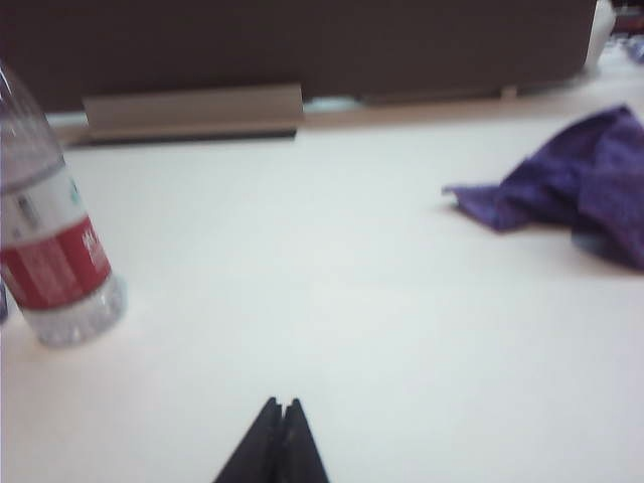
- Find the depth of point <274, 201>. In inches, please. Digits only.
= 19.2
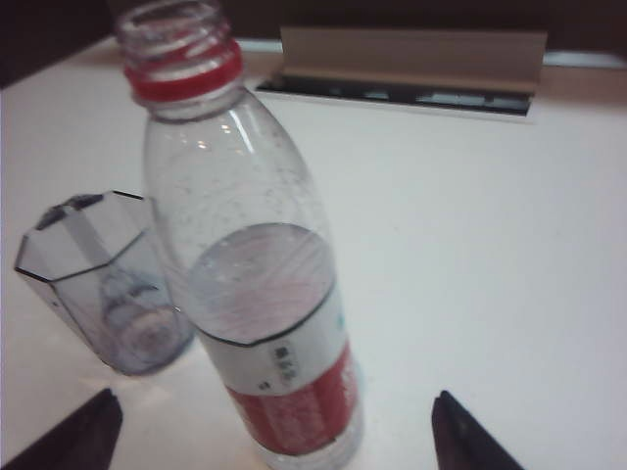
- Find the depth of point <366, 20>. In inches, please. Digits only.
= 24.4
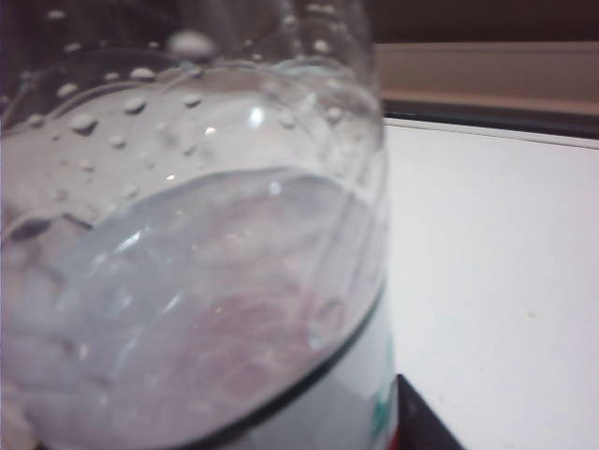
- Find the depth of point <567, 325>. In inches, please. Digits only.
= 8.2
